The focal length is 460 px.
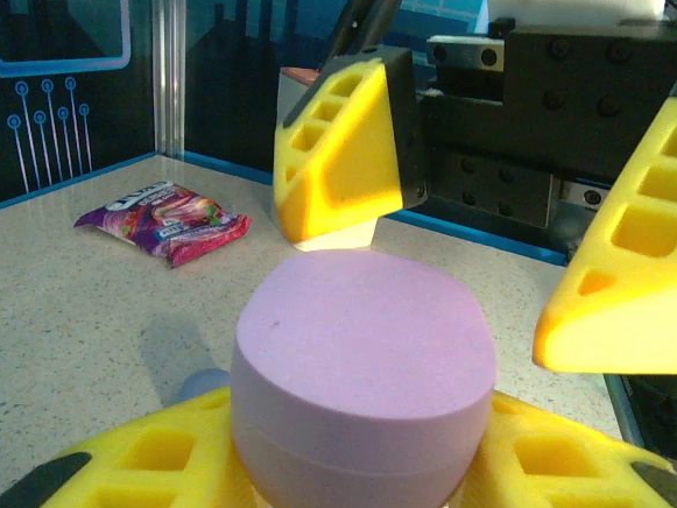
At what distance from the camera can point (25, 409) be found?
0.319m

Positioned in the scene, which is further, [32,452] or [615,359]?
[32,452]

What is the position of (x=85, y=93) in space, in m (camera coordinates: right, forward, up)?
(-0.370, 0.665, 0.235)

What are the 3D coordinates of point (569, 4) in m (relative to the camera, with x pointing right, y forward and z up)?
(0.071, 0.135, 0.077)

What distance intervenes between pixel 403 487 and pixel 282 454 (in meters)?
0.017

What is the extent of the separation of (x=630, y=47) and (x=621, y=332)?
7.9cm

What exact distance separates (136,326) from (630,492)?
413mm

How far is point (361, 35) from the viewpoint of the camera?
529mm

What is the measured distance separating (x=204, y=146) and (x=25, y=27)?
0.333 metres

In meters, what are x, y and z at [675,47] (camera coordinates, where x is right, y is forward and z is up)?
(0.083, 0.107, 0.051)

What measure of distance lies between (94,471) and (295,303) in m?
0.036

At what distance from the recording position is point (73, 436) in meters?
0.307

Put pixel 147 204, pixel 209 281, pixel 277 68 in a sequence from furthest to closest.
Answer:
pixel 277 68
pixel 147 204
pixel 209 281

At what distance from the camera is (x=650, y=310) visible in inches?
3.09

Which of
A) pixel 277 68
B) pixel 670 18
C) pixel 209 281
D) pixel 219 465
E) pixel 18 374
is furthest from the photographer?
pixel 277 68

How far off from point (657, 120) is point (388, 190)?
0.092 m

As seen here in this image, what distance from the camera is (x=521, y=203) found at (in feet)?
0.540

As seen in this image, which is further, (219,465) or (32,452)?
(32,452)

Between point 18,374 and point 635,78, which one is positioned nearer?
point 635,78

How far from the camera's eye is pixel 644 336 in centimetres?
8.3

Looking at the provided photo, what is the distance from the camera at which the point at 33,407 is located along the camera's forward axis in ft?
1.055

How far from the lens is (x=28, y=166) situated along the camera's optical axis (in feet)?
2.015

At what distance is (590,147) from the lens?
13.7 centimetres
